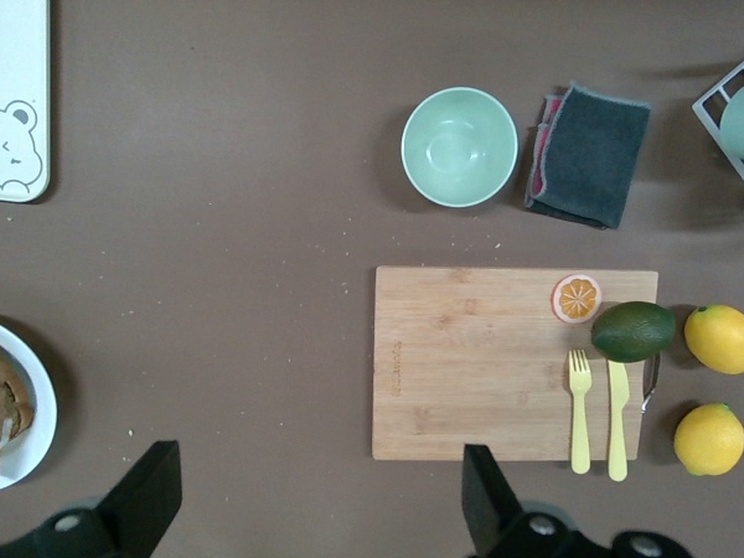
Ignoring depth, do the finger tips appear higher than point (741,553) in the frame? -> yes
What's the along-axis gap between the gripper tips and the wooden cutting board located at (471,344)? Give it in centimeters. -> 39.2 cm
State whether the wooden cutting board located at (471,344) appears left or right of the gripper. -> right
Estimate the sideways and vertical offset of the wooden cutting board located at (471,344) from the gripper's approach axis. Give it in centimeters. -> right by 14.8 cm and down by 6.0 cm
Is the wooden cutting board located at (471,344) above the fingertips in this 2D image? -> yes
